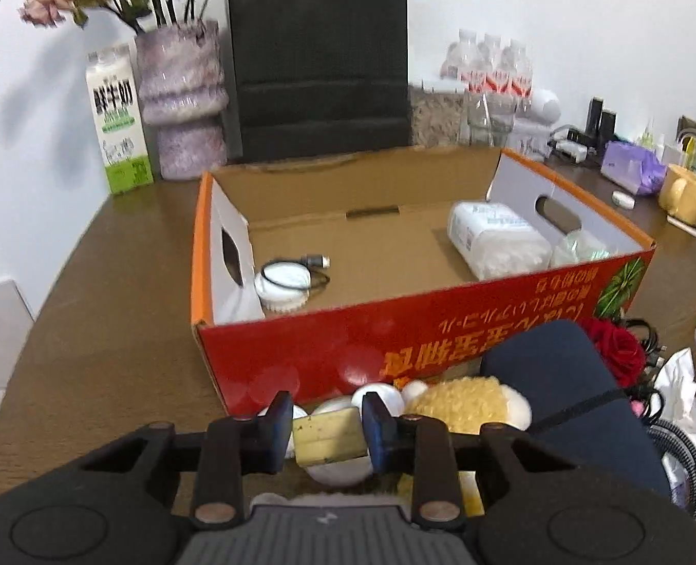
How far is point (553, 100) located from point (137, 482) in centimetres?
86.1

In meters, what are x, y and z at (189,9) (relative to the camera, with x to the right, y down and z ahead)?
(-0.207, -0.376, 0.391)

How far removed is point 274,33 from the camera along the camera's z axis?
1.480ft

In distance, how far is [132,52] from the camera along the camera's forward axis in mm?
452

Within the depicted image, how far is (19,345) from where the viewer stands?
0.695m

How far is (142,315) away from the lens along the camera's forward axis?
0.279 metres

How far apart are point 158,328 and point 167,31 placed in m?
0.405

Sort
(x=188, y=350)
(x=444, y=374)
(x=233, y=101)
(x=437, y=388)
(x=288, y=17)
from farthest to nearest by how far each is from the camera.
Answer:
1. (x=233, y=101)
2. (x=288, y=17)
3. (x=188, y=350)
4. (x=444, y=374)
5. (x=437, y=388)

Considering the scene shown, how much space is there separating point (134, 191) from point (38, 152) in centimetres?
26.5

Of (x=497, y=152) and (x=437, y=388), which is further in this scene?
(x=497, y=152)

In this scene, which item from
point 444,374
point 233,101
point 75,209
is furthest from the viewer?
point 75,209

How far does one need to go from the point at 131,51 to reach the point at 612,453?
2.335 ft

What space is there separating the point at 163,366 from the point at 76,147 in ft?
1.841

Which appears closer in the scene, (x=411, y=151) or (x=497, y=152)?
(x=411, y=151)

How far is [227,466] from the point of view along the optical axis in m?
0.071

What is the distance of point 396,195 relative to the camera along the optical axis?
40.5 cm

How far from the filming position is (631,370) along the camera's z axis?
0.186 meters

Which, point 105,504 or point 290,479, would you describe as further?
point 290,479

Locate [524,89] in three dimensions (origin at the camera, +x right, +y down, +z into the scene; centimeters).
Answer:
(35.4, -38.9, 63.9)

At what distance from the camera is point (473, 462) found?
3.60 inches

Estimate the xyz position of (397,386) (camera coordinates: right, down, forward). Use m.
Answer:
(0.028, 0.059, 0.212)

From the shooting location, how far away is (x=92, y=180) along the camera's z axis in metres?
0.579

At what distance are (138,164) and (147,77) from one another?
143 mm
